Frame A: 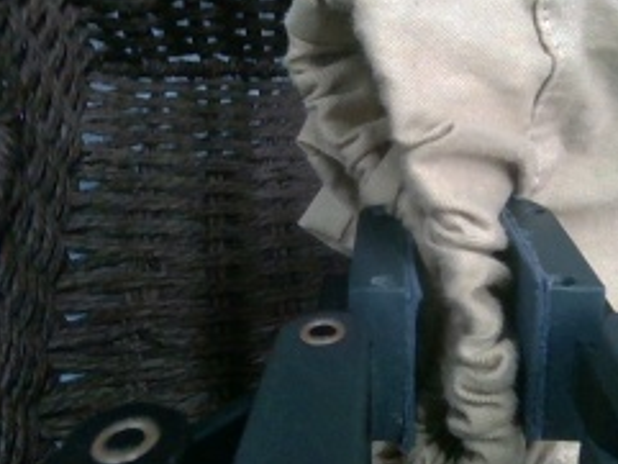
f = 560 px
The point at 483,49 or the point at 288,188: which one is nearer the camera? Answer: The point at 483,49
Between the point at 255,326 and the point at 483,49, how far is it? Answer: 6 inches
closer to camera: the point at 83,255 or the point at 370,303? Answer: The point at 370,303
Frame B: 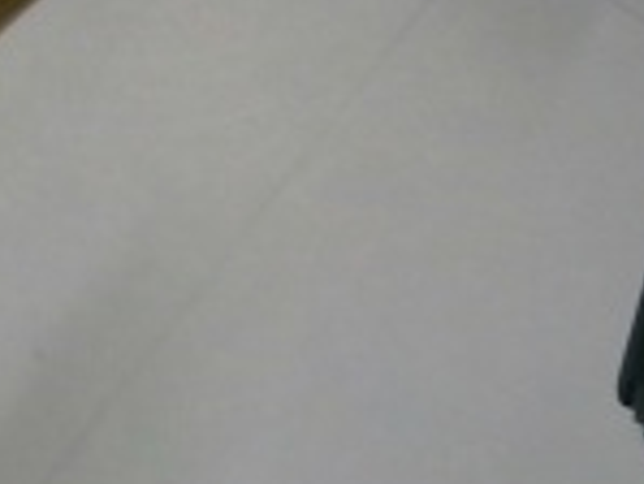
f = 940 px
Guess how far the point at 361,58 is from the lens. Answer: 10 inches
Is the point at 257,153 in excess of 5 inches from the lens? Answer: Yes
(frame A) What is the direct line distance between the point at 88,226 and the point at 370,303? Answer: 7 inches
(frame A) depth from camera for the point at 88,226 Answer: 9 inches
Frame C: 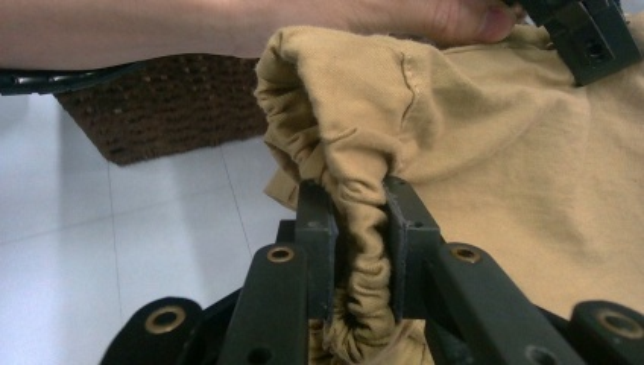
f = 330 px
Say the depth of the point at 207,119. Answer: 10 inches
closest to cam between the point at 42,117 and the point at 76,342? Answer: The point at 76,342
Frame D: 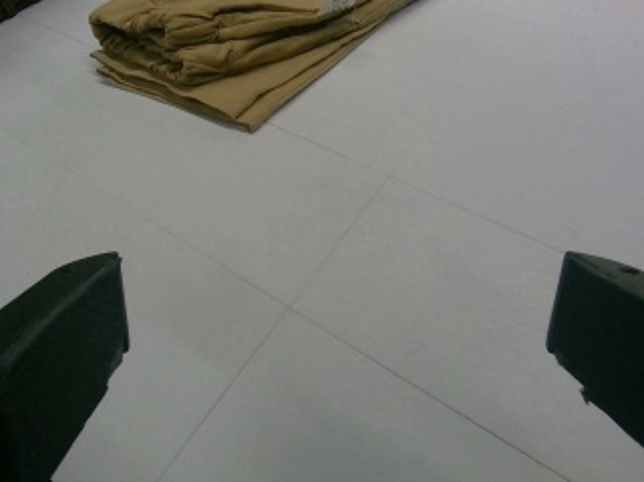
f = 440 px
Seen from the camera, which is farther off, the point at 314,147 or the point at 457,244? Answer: The point at 314,147
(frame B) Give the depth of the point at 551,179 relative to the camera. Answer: 10 inches
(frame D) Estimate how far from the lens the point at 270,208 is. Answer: 9 inches
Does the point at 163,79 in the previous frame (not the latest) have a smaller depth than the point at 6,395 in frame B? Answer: No
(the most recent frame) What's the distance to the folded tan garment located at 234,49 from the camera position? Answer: 11 inches
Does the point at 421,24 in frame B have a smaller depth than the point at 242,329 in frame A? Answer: No
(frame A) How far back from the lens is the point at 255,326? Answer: 9 inches
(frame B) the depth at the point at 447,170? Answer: 9 inches
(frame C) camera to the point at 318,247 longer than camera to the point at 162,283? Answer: No
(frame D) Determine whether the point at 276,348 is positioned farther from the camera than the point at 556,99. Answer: No
